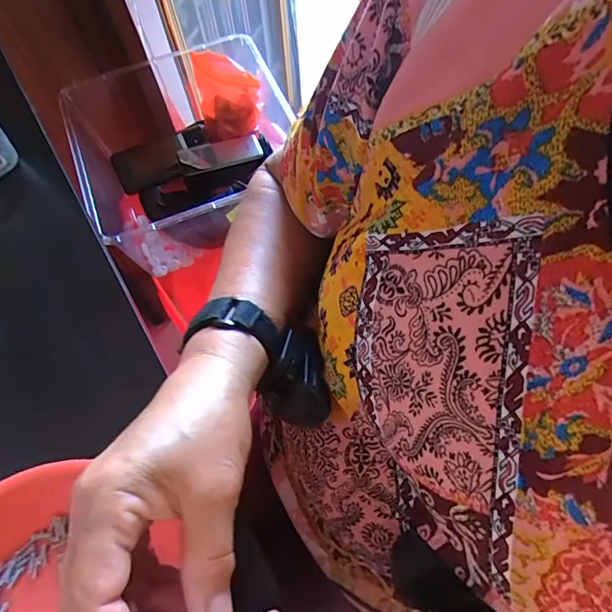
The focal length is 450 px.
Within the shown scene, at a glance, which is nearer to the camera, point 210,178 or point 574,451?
point 574,451

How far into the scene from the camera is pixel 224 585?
0.20m

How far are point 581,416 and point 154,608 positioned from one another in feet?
0.68

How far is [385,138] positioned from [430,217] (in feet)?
0.15

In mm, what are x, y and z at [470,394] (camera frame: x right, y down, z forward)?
(73, 39, 200)

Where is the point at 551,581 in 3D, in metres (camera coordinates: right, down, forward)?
(0.101, 0.113, 0.184)

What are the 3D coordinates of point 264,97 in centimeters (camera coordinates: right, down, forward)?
(-6.6, -33.0, 71.4)

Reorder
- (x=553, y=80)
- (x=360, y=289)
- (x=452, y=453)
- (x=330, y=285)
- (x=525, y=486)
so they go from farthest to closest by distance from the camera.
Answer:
1. (x=330, y=285)
2. (x=360, y=289)
3. (x=452, y=453)
4. (x=525, y=486)
5. (x=553, y=80)

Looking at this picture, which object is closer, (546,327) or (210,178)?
(546,327)

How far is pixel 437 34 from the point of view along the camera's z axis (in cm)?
18.7

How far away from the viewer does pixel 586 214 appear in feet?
0.54

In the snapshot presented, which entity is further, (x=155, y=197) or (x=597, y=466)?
(x=155, y=197)

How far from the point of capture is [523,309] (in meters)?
0.18

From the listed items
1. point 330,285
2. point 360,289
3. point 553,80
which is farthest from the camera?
point 330,285

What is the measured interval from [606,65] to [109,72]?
2.310ft

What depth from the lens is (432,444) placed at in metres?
0.21

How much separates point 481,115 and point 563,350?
9.6 centimetres

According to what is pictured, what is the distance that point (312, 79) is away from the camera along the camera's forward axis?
7.727 ft

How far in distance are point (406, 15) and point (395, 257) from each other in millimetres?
106

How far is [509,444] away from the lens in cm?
19.2

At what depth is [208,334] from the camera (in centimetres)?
26.0

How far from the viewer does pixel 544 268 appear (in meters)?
0.18

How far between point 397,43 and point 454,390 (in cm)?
16.1
